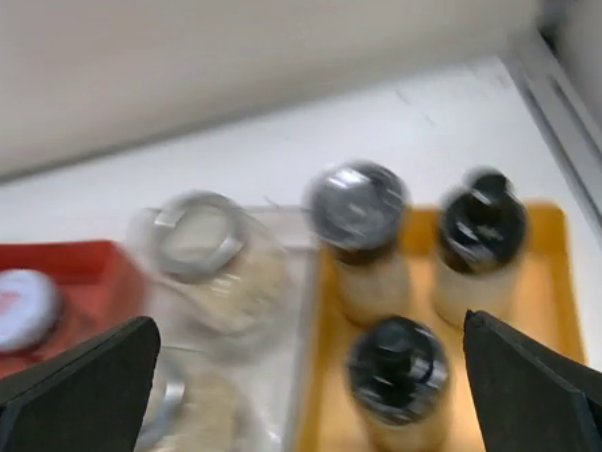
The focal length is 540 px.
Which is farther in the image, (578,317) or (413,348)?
(578,317)

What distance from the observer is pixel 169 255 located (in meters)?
0.369

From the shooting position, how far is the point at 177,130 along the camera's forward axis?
0.598 metres

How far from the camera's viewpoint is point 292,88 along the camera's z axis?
1.943 ft

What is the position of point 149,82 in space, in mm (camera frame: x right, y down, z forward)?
(-155, -146, 564)

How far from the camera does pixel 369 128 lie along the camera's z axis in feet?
1.751

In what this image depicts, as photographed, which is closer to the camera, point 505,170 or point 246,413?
point 246,413

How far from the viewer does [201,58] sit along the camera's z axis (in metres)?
0.551

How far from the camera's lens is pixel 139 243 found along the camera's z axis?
516 mm

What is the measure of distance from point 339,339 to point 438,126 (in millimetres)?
235

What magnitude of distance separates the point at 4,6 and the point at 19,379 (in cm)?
49.0

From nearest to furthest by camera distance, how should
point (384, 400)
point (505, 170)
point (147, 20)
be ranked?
point (384, 400), point (505, 170), point (147, 20)

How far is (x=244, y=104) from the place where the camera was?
1.968 ft

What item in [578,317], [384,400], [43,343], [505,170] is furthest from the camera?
[505,170]

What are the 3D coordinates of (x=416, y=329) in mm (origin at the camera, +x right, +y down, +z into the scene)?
(63, 57, 285)

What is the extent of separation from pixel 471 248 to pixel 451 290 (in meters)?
0.055

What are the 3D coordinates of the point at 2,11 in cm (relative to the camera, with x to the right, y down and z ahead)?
(-26.2, -18.8, 48.9)

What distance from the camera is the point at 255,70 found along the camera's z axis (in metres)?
0.570

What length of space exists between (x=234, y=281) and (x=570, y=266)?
23.4cm

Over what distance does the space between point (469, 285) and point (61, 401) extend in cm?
28.3

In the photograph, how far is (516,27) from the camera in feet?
1.872

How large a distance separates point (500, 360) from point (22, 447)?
9.4cm
